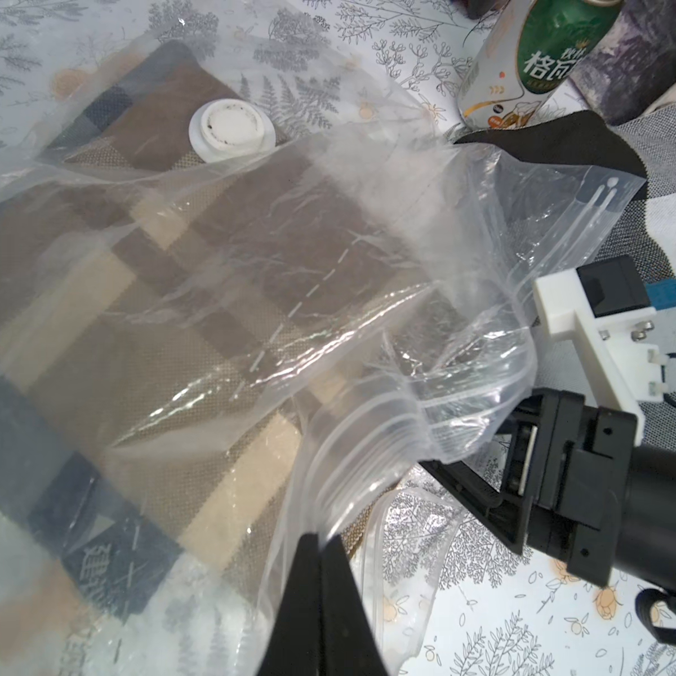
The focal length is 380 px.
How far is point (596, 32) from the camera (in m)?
0.242
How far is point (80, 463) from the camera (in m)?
0.214
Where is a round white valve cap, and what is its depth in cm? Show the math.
Position in the image: (234, 130)
Edges: (189, 137), (269, 119)
Span in the image = √((269 − 189)² + (137 − 119)²) = 82 px
Actual span ≈ 6.4 cm
Depth = focal length × actual span / span in the image = 380 × 6.4 / 82 = 29.7 cm
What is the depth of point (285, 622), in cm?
6.7
